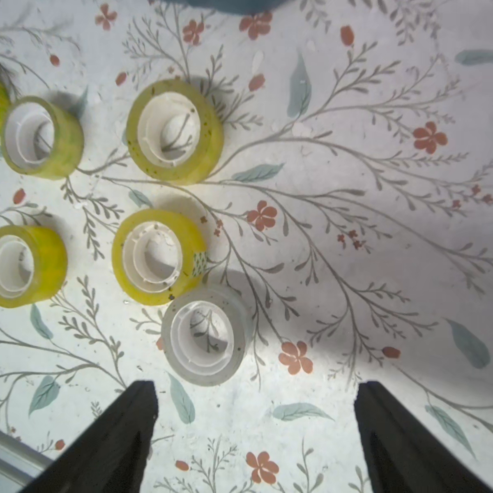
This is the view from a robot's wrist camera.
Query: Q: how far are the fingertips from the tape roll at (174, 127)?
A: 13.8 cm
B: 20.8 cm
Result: A
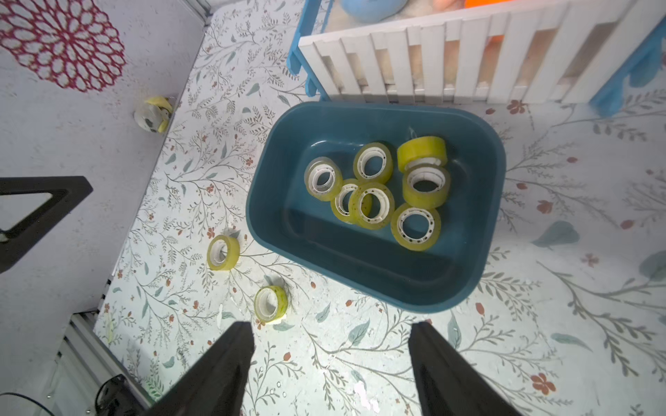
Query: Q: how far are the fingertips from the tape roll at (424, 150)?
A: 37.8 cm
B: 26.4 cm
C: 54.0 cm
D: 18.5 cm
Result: D
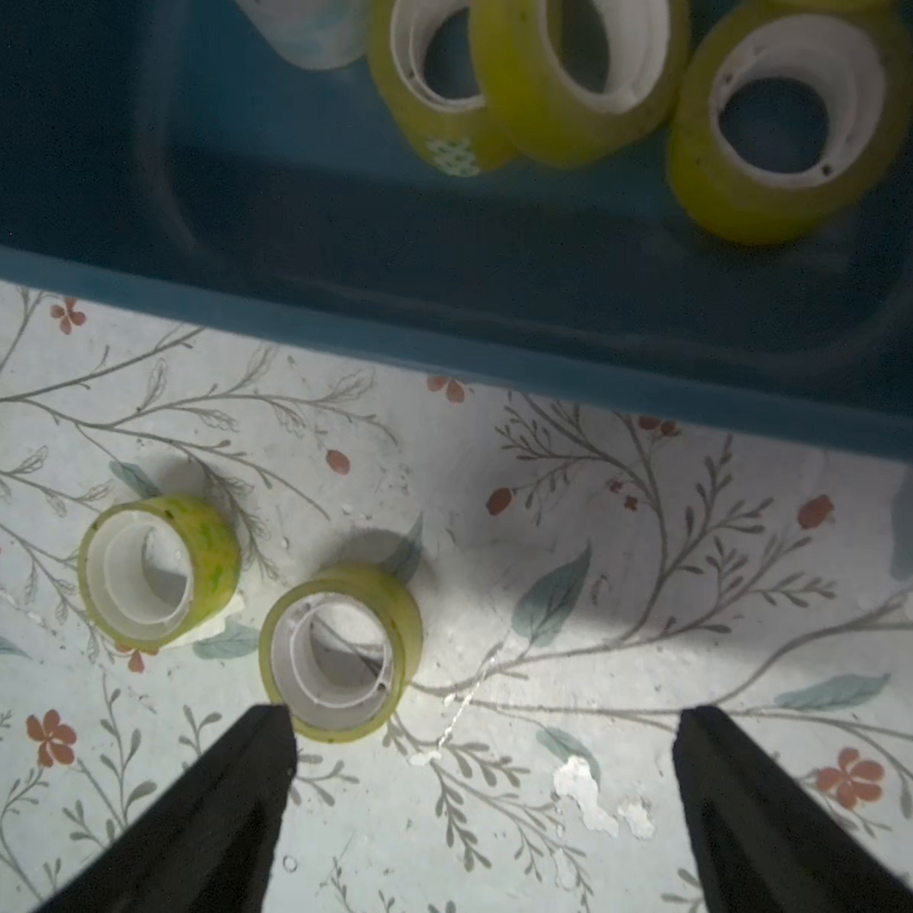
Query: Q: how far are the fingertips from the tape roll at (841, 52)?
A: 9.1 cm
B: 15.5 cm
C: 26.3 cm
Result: B
